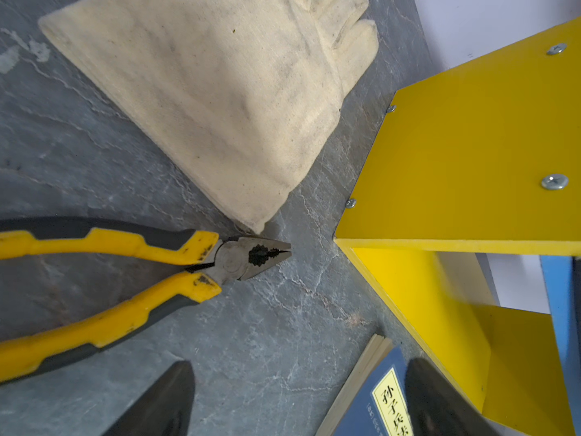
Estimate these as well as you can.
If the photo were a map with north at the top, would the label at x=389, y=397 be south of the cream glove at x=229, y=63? yes
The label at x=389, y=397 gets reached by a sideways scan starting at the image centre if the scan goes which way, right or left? right
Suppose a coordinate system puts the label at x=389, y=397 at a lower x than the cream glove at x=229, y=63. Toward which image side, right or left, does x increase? left
